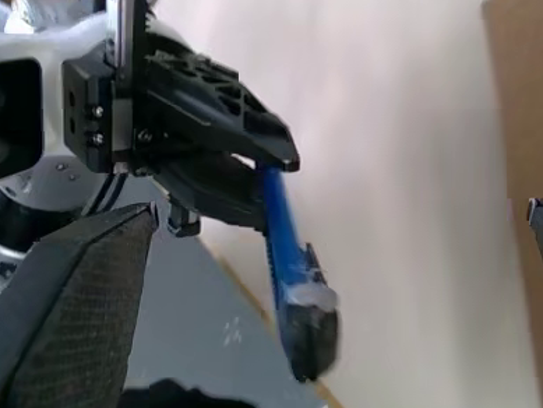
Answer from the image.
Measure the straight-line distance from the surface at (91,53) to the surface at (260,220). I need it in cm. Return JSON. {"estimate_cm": 9.4}
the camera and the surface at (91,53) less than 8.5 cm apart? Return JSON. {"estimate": false}
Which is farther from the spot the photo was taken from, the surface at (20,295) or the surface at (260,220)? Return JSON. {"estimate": "surface at (260,220)"}
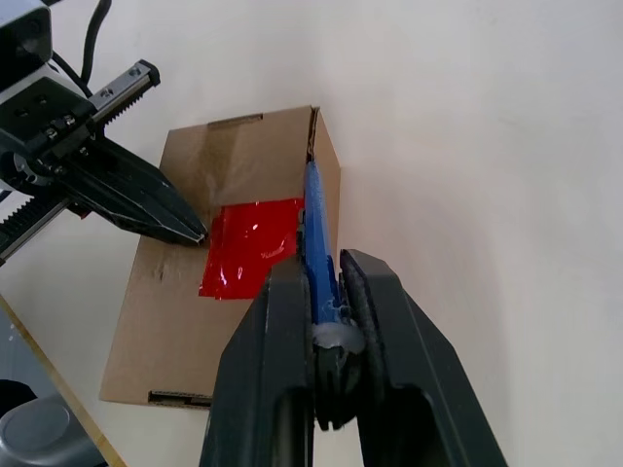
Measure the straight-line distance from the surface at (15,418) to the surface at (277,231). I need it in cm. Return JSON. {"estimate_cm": 33.6}
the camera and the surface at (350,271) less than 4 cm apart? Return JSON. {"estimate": false}
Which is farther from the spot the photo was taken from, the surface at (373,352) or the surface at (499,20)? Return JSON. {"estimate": "surface at (499,20)"}
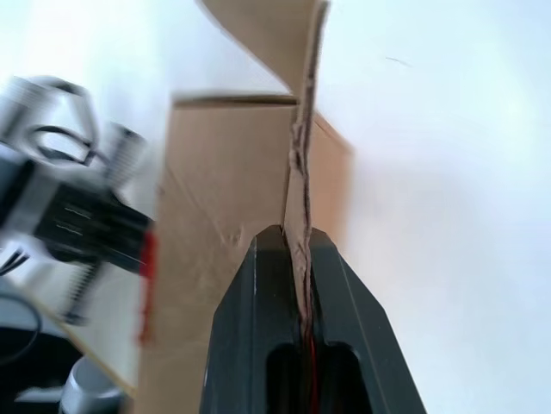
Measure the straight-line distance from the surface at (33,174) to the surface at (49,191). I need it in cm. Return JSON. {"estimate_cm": 1.2}
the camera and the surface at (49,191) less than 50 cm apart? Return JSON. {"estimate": true}
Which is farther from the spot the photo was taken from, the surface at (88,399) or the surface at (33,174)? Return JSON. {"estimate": "surface at (88,399)"}
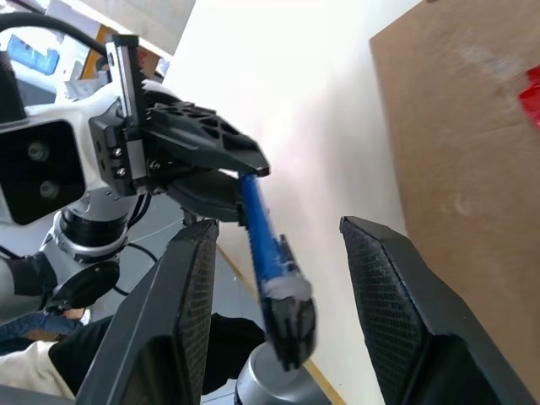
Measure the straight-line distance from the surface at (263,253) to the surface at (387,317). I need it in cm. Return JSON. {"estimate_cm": 4.1}
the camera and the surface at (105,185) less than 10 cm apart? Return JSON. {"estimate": false}
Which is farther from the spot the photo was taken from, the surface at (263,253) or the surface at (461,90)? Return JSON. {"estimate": "surface at (461,90)"}
